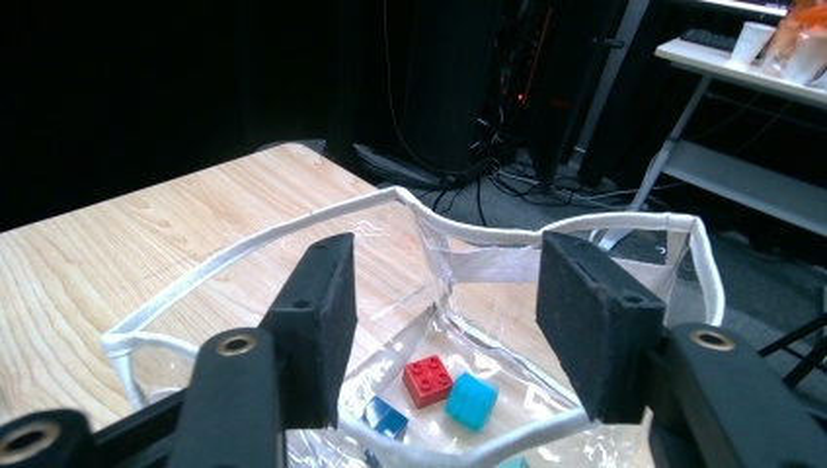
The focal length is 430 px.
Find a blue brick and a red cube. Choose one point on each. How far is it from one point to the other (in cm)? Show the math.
Blue brick: at (472, 396), depth ≈ 33.0 cm
Red cube: at (430, 383), depth ≈ 33.9 cm
Gap across the image ≈ 3.4 cm
Depth gap = 33.9 − 33.0 = 0.9 cm
Straight-line distance = √(gap across the image² + depth gap²) = √(3.4² + 0.9²) = 3.5 cm
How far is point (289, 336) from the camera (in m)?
0.070
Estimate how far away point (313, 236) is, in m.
0.496
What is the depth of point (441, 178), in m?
1.812
